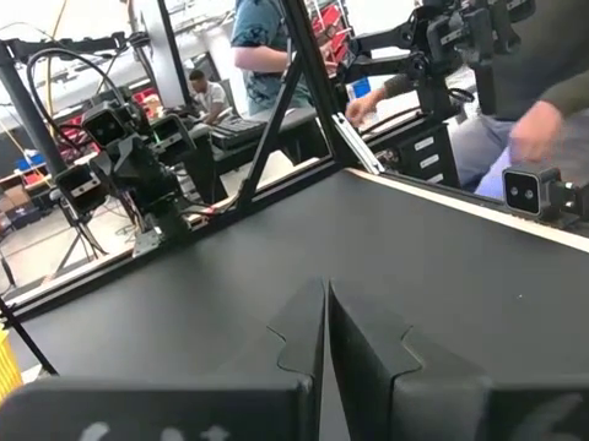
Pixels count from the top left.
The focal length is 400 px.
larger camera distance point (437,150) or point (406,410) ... point (437,150)
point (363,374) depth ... 7.2 centimeters
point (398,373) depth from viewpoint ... 6.0 centimeters
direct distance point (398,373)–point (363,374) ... 1.3 centimeters
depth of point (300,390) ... 4.2 centimeters
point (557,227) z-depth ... 44.3 centimeters
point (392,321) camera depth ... 7.6 centimeters
